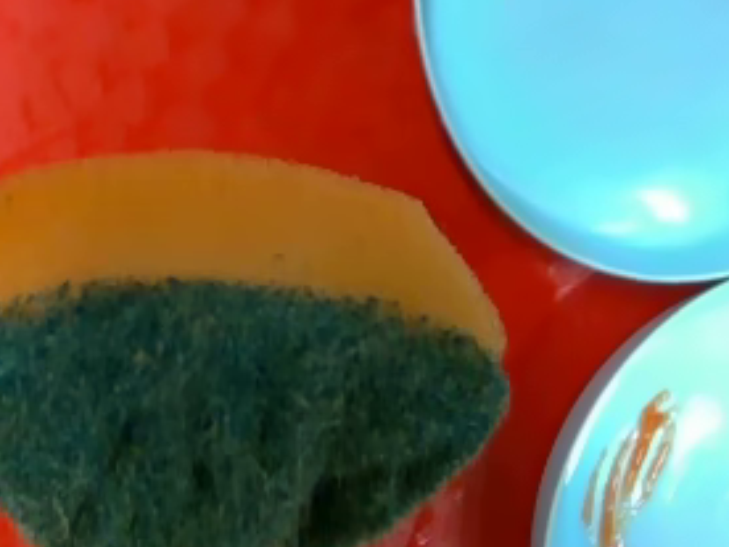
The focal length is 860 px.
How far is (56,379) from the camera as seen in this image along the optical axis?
0.06 metres

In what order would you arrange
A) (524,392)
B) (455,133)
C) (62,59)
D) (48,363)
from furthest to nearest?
(524,392) → (455,133) → (62,59) → (48,363)

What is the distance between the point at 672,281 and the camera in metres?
0.29

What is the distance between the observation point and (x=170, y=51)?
0.24 m

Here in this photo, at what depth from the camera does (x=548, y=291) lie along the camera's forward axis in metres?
0.29

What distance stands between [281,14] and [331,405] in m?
0.20

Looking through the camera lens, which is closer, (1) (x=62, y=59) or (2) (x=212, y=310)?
(2) (x=212, y=310)

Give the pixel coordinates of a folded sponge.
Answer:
(199, 387)

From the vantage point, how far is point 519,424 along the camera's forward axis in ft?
0.97

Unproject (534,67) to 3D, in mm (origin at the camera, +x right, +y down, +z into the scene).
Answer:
(50, -63, 283)

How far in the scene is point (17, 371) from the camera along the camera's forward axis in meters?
0.06

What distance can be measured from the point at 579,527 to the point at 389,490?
0.783 feet

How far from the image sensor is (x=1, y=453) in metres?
0.06

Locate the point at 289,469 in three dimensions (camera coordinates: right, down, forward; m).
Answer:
(-0.006, 0.016, 0.071)

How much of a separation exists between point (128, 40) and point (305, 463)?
196 mm

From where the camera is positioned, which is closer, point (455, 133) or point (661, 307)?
point (455, 133)

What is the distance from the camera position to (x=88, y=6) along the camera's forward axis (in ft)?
0.77

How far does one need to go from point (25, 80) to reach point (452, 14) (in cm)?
12.6
